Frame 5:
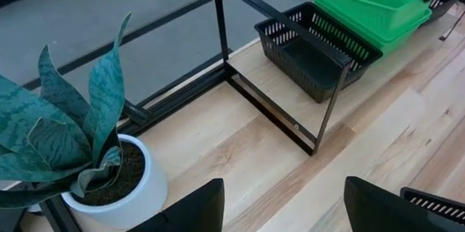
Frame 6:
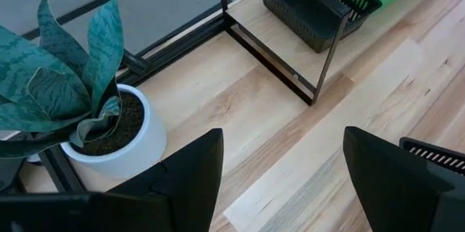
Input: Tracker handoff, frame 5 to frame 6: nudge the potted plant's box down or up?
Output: Up
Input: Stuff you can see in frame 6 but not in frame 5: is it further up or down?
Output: Down
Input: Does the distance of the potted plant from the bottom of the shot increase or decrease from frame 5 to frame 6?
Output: Increase
